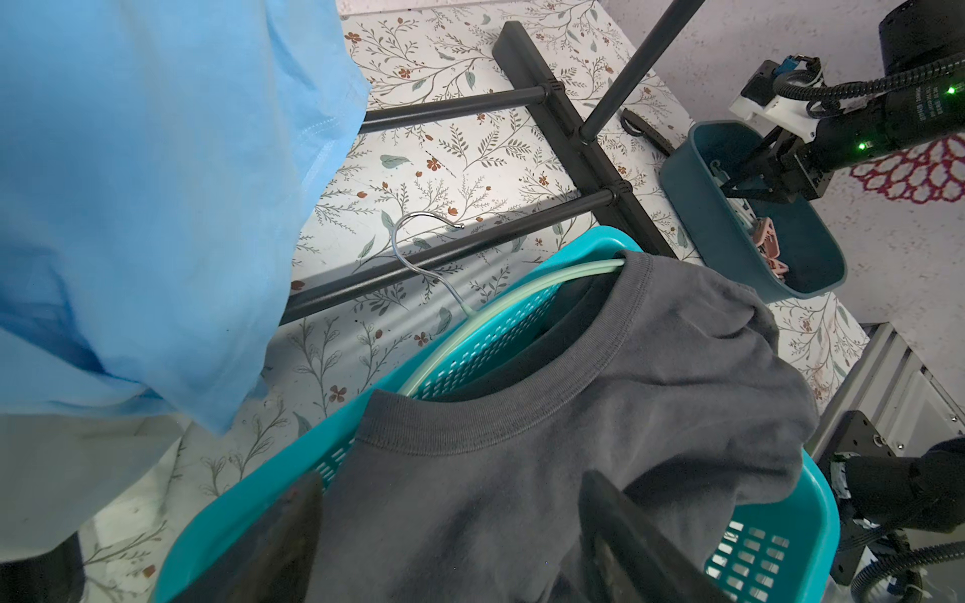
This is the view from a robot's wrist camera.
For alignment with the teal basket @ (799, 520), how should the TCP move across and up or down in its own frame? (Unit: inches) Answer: Go 10 in right and 6 in down.
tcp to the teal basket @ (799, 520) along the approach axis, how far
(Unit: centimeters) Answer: Around 9 cm to go.
